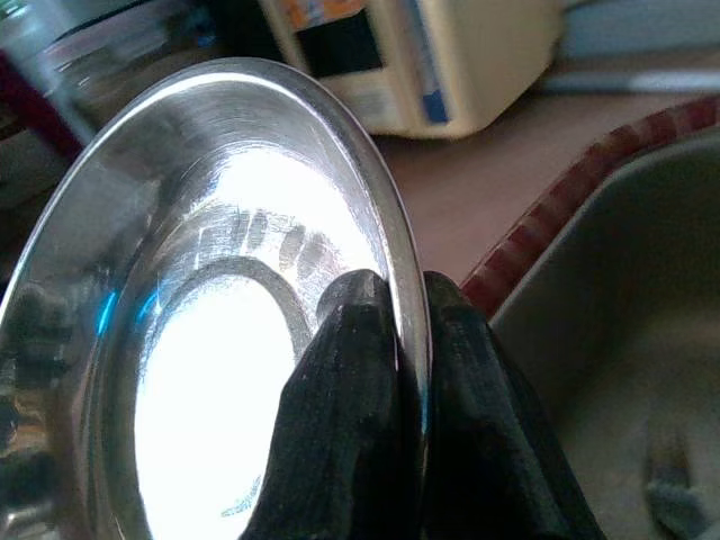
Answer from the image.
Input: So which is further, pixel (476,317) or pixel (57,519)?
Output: pixel (57,519)
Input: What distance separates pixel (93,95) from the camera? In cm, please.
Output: 31.9 centimetres
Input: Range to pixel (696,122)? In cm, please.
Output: 23.4 centimetres
